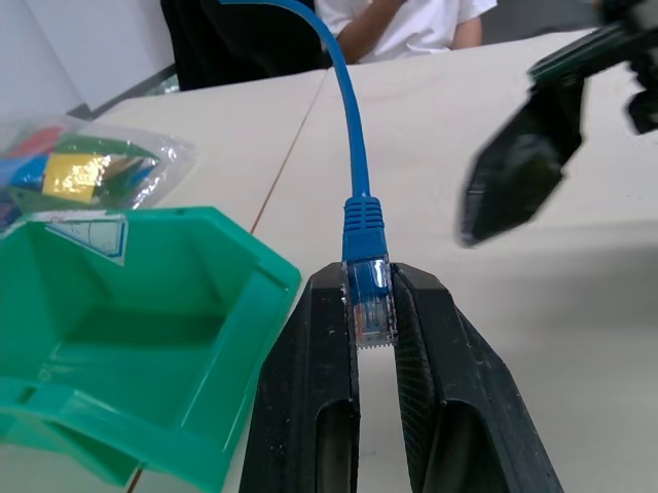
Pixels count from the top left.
Query: Depth reading at the point at (405, 390) in inches? A rough figure will do.
Result: roughly 3 inches
Query: Looking at this photo, what's the depth of the point at (90, 466) in inches? A rough figure will do.
Result: roughly 6 inches
Query: How far is it from the point at (199, 238) over to the point at (31, 285) in inches? A rough figure will do.
Result: roughly 5 inches
Query: How much is the distance from the point at (329, 301) to the point at (425, 381) in inches? A rough figure will do.
Result: roughly 1 inch
Query: the camera and the point at (329, 301) less than 2 inches apart? (yes/no)
Result: no
Query: What distance separates the point at (31, 285) from the camera in inches? A rough figure will do.
Result: roughly 10 inches
